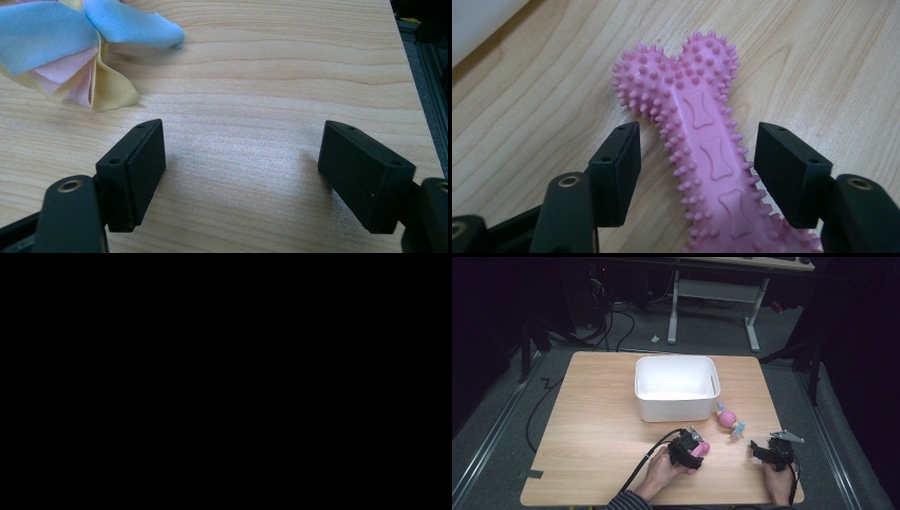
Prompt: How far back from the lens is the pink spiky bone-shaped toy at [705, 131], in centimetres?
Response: approximately 8 centimetres

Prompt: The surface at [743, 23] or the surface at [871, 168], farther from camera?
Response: the surface at [743, 23]

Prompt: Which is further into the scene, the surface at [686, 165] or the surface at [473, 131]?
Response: the surface at [473, 131]

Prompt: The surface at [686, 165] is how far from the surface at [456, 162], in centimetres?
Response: approximately 11 centimetres

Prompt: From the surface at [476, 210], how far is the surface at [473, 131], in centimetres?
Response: approximately 4 centimetres

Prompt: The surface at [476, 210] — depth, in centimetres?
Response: approximately 10 centimetres

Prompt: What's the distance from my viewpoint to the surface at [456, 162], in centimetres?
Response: approximately 10 centimetres

